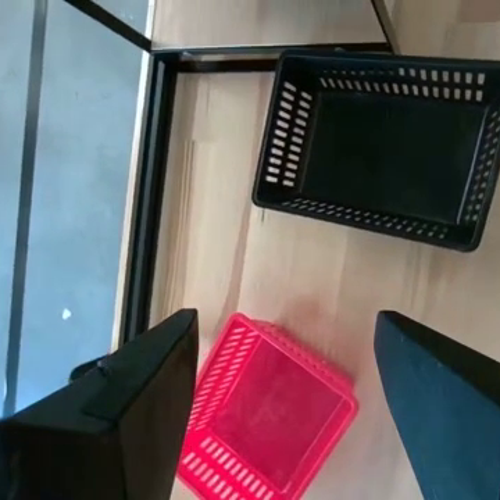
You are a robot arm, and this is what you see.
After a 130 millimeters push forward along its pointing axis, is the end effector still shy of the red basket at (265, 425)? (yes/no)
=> yes
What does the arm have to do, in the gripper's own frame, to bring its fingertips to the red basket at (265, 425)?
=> 1 millimeter to the left, 225 millimeters down, 228 millimeters forward
